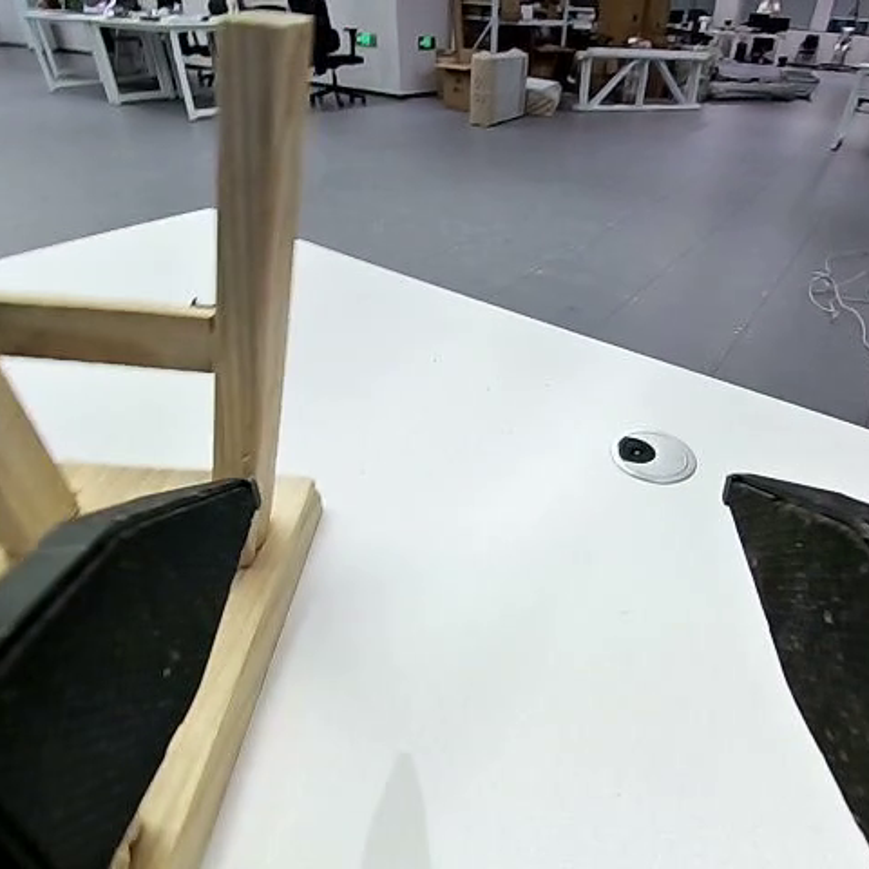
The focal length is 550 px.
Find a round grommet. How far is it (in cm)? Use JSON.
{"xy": [652, 457], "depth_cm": 38.9}
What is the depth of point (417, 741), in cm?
23.2
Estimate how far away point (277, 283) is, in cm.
18.2
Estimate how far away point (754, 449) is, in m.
0.398
